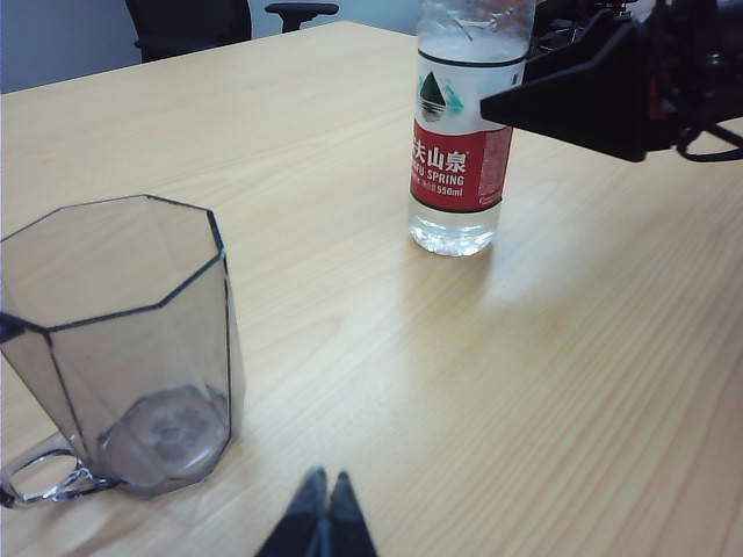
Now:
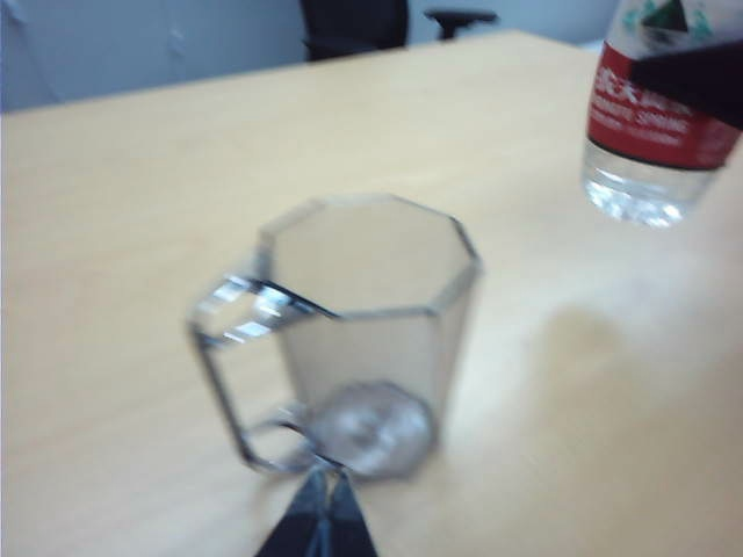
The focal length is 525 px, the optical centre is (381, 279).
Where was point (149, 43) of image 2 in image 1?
out of view
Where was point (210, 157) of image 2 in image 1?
[4, 176]
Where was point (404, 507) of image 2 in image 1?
[202, 510]
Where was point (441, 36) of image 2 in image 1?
[285, 30]
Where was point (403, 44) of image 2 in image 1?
[246, 40]
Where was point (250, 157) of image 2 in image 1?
[50, 171]
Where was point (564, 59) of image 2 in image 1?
[389, 47]
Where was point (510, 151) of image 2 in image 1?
[332, 139]
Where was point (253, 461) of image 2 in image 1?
[18, 496]
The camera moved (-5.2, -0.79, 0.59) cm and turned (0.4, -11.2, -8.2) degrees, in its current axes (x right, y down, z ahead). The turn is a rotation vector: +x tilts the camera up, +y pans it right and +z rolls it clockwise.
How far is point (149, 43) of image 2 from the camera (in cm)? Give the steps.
Match in image 1: out of view, so can't triangulate
Depth ~ 165.0 cm
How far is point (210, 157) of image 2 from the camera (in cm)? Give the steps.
Match in image 1: (4, 176)
Lens distortion: small
Corrected for the turn = (4, 176) rotated by (-0.4, 11.2, 8.2) degrees = (158, 150)
Disparity in x = 158 - 210 = -52 px
Pixels from centre = 158 - 381 = -223 px
Depth = (focal length * move right - pixels from centre * move ahead) / disparity = (525 * (-5.2) - (-223) * 0.59) / (-52) = (-2730 - (-131.57)) / (-52) = -2598.43 / (-52) = 50.0 cm
